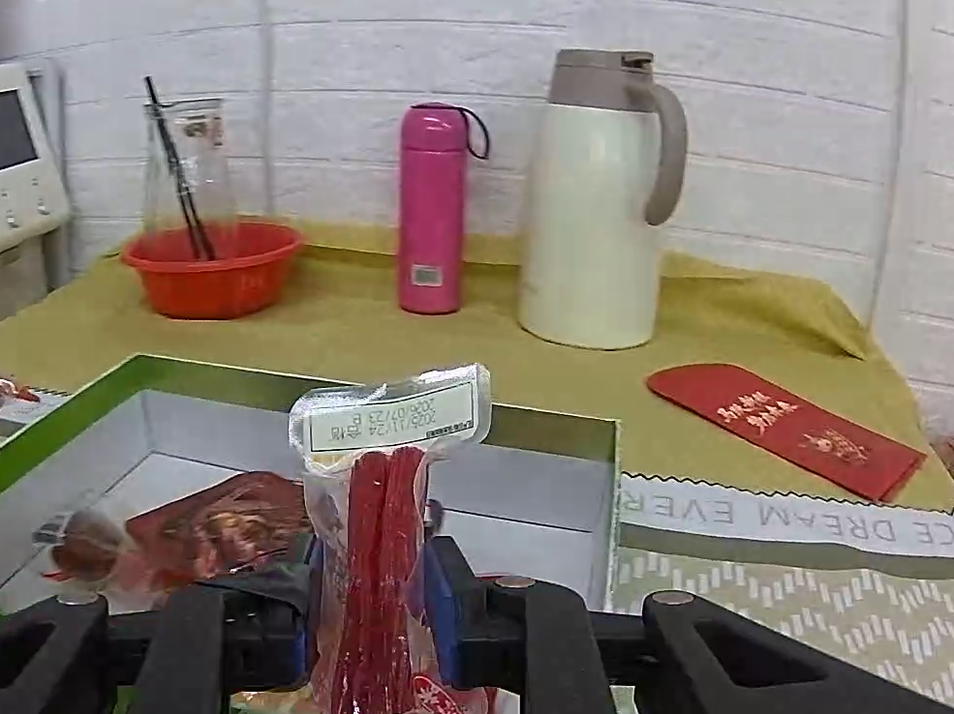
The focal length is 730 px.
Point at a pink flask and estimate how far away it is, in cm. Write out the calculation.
Position in the image: (434, 133)
Endpoints: (441, 313), (445, 105)
Apparent size = √((445 − 441)² + (313 − 105)²) = 208 px
True size ≈ 19.9 cm
Distance = focal length × true size / apparent size = 730 × 19.9 / 208 = 69.8 cm
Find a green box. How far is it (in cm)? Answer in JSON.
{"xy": [155, 431], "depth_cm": 43.7}
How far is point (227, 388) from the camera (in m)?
0.404
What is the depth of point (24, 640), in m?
0.076
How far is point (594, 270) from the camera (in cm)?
59.7
